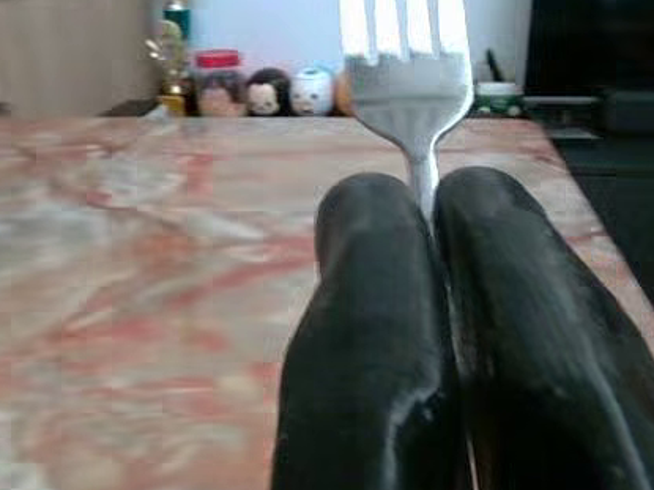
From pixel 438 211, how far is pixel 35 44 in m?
1.098

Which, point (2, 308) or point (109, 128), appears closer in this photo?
point (2, 308)

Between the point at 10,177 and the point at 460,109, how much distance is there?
64.1 centimetres

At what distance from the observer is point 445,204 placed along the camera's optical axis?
3.58 inches

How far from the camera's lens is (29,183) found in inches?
25.04

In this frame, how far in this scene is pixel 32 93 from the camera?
102.7 cm

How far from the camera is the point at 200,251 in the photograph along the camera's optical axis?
47.7cm

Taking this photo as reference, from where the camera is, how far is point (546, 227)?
3.09 inches

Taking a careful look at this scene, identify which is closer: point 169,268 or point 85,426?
point 85,426

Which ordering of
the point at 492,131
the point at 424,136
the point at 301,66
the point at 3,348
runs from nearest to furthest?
the point at 424,136
the point at 3,348
the point at 492,131
the point at 301,66

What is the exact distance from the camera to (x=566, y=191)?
552 mm

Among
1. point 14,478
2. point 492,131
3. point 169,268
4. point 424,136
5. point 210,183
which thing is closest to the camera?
point 424,136

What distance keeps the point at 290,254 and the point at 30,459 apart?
22.0cm

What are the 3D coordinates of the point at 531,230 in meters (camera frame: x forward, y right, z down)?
(0.077, 0.025, -0.002)

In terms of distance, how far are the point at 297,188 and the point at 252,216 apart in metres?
0.073

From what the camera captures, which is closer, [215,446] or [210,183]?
[215,446]

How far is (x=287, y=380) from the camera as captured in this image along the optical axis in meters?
0.073

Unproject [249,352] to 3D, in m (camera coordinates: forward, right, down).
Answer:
(0.358, -0.042, 0.059)

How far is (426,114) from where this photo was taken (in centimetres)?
11.3

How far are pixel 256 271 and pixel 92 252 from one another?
133 mm

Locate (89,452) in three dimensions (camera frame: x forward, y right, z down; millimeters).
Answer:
(294, -106, 93)

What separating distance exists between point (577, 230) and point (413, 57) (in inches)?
15.67

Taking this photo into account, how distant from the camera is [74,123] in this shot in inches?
32.81
